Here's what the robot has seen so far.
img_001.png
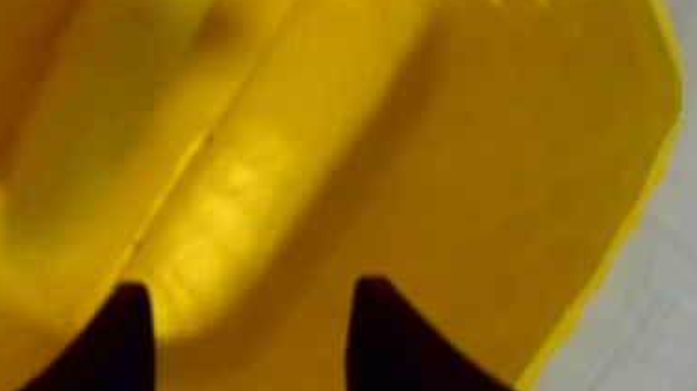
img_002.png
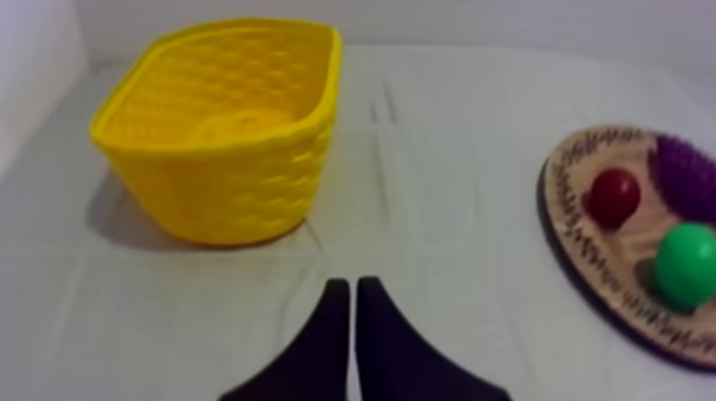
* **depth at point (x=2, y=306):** 325 mm
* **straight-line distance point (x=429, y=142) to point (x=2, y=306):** 480 mm
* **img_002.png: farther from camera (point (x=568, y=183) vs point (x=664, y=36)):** point (x=664, y=36)
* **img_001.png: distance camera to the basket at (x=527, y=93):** 227 mm
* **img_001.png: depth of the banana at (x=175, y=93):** 245 mm
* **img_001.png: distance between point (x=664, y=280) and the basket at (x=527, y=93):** 176 mm
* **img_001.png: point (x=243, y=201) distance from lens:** 259 mm
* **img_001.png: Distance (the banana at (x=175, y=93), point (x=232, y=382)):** 108 mm
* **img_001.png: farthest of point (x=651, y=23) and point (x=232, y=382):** point (x=232, y=382)
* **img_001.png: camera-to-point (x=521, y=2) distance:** 228 mm
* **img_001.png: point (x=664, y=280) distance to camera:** 344 mm
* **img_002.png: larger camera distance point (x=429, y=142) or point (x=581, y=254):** point (x=429, y=142)
